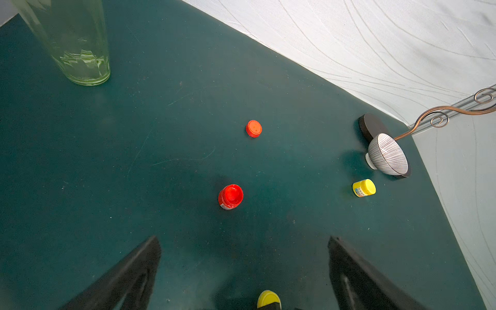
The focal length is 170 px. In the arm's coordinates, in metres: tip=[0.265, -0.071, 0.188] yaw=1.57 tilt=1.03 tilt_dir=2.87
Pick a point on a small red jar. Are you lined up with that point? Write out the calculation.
Small red jar: at (230, 196)
Going straight down, the gripper lands at: (192, 250)
Offset right in the picture ~ 0.041 m
Offset up in the picture ~ 0.066 m
Picture right, in the arm's axes = (cos(yaw), sin(yaw)) = (cos(1.57), sin(1.57)) = (0.001, 1.000)
Picture up, in the arm's axes = (-sin(yaw), cos(yaw)) = (-1.000, 0.001)
Move = offset right * picture right + offset up * picture up = 0.041 * (0.001, 1.000) + 0.066 * (-1.000, 0.001) = (-0.066, 0.041) m
New position = tip + move = (0.265, -0.071) + (-0.066, 0.041) = (0.199, -0.030) m
Length of the move = sqrt((-0.066)**2 + 0.041**2) = 0.078 m
Lined up (within 0.02 m)? 0.078 >= 0.02, so no
